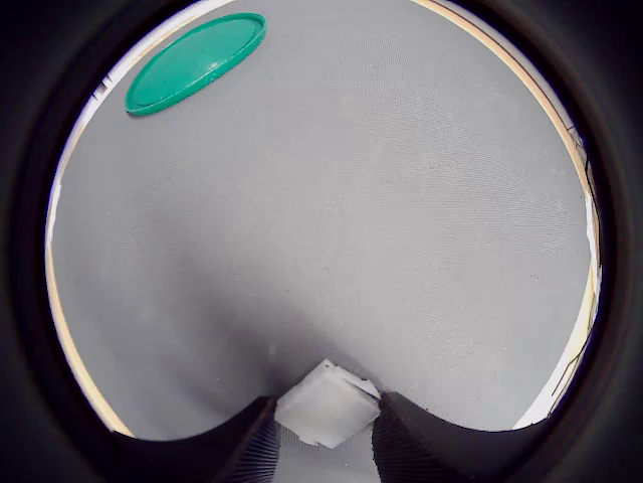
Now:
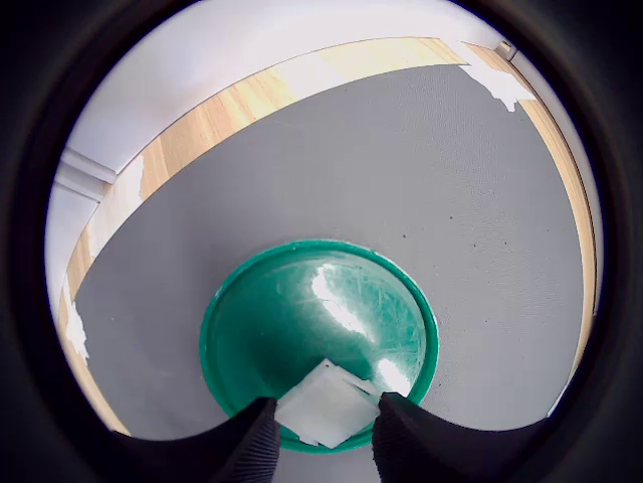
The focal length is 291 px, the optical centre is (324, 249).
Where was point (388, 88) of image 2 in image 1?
out of view
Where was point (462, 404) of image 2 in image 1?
[321, 46]
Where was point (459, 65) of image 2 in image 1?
out of view
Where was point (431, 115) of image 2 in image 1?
out of view
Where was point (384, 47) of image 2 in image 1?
out of view
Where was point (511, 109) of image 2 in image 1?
out of view
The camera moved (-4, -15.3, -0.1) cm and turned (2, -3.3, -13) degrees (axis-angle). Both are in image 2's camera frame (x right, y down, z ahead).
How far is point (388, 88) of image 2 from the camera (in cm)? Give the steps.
In image 1: out of view, so can't triangulate
Depth ≈ 10.6 cm
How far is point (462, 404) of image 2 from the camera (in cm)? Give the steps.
In image 1: (321, 46)
Lens distortion: too large to triangulate
Depth ≈ 9.1 cm
